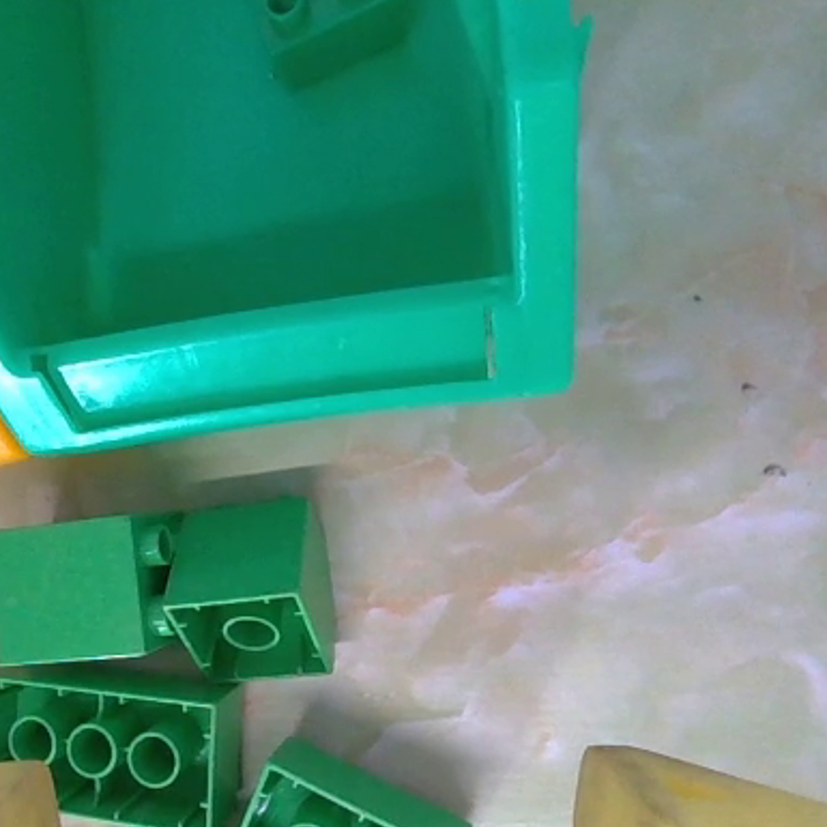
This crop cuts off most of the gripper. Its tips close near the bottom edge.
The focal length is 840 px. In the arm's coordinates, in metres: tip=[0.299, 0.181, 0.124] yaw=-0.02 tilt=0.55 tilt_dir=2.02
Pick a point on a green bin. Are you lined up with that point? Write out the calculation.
Green bin: pixel (535, 209)
Going straight down, the gripper lands at: (440, 639)
Offset right in the picture ≈ 0.026 m
Offset up in the picture ≈ 0.080 m
Picture right, in the arm's axes = (cos(yaw), sin(yaw)) = (cos(-0.02), sin(-0.02)) = (1.000, -0.020)
Picture up, in the arm's axes = (-sin(yaw), cos(yaw)) = (0.020, 1.000)
Move = offset right · picture right + offset up · picture up = 0.026 · (1.000, -0.020) + 0.080 · (0.020, 1.000) = (0.028, 0.079) m
New position = tip + move = (0.299, 0.181) + (0.028, 0.079) = (0.327, 0.260) m
Length of the move = √(0.028² + 0.079²) = 0.084 m
Lined up (within 0.02 m)? 0.084 ≥ 0.02, so no
